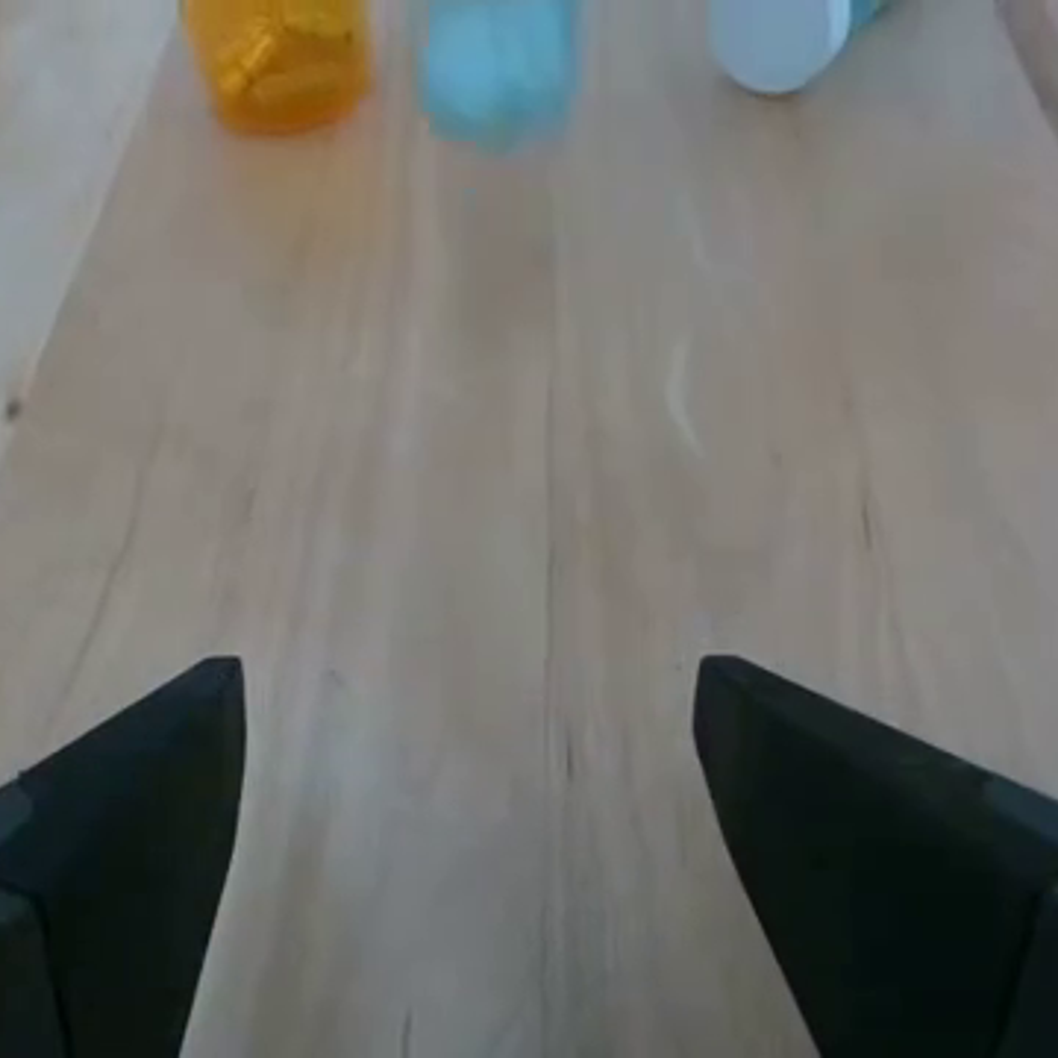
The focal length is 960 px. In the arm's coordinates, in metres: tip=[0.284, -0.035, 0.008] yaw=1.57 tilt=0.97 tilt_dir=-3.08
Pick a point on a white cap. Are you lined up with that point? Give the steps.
White cap: at (771, 48)
Where the gripper would land, going straight down: (481, 766)
Offset right in the image ≈ 0.066 m
Offset up in the image ≈ 0.139 m
Image right, in the arm's axes = (cos(yaw), sin(yaw)) = (cos(1.57), sin(1.57)) = (0.001, 1.000)
Image up, in the arm's axes = (-sin(yaw), cos(yaw)) = (-1.000, 0.001)
Move = offset right × image right + offset up × image up = 0.066 × (0.001, 1.000) + 0.139 × (-1.000, 0.001) = (-0.139, 0.066) m
Goal = tip + move = (0.284, -0.035) + (-0.139, 0.066) = (0.145, 0.031) m
Distance to move = √((-0.139)² + 0.066²) = 0.154 m
Lined up (within 0.02 m)? 0.154 ≥ 0.02, so no
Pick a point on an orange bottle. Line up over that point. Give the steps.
Orange bottle: at (280, 48)
Where the gripper would land, going straight down: (481, 766)
Offset right in the image ≈ -0.031 m
Offset up in the image ≈ 0.144 m
Image right, in the arm's axes = (cos(yaw), sin(yaw)) = (cos(1.57), sin(1.57)) = (0.001, 1.000)
Image up, in the arm's axes = (-sin(yaw), cos(yaw)) = (-1.000, 0.001)
Move = offset right × image right + offset up × image up = -0.031 × (0.001, 1.000) + 0.144 × (-1.000, 0.001) = (-0.144, -0.031) m
Goal = tip + move = (0.284, -0.035) + (-0.144, -0.031) = (0.140, -0.066) m
Distance to move = √((-0.144)² + (-0.031)²) = 0.147 m
Lined up before moving (within 0.02 m)? 0.147 ≥ 0.02, so no
